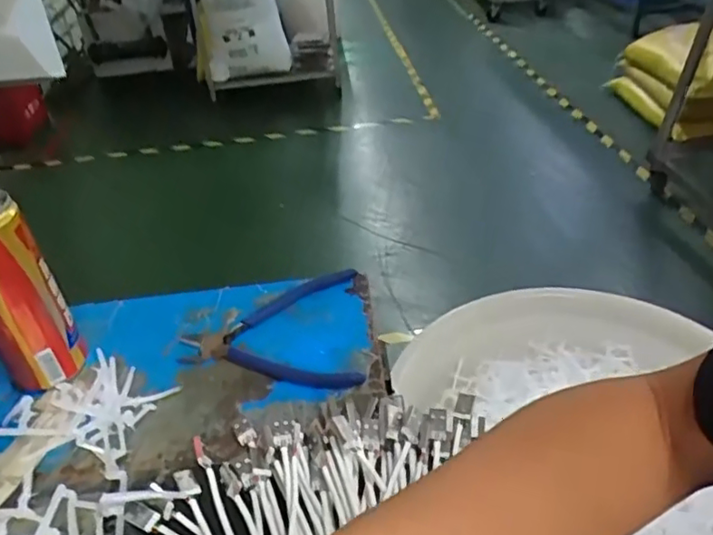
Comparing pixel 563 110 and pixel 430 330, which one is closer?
pixel 430 330

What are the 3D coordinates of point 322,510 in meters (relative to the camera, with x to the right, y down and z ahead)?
(-0.020, 0.141, 0.352)

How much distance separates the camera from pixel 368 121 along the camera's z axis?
2.90 metres

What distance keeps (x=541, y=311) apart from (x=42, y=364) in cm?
74.2

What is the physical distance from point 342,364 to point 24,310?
22.5 centimetres

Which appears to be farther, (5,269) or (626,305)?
(626,305)

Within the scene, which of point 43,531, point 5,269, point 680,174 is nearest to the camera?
point 43,531

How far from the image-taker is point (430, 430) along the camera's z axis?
1.279ft

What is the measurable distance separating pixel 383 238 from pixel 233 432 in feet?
5.69

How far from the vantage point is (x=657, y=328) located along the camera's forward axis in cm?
91.2

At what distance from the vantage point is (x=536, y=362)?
0.97 m

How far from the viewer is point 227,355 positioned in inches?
18.43

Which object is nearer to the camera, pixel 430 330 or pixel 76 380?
pixel 76 380

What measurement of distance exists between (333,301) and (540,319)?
1.835 ft

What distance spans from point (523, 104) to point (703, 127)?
74.2 cm

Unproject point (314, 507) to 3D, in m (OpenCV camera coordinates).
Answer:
(-0.024, 0.139, 0.353)

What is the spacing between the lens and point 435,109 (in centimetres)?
274.3

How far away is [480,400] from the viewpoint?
876 mm

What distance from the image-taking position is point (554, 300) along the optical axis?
95.7 centimetres

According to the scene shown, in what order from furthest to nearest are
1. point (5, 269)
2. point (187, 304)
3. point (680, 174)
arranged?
point (680, 174) → point (187, 304) → point (5, 269)

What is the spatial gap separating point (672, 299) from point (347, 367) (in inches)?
66.25

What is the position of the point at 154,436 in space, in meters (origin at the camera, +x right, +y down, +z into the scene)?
(-0.139, 0.116, 0.416)

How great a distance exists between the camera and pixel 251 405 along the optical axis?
432 millimetres
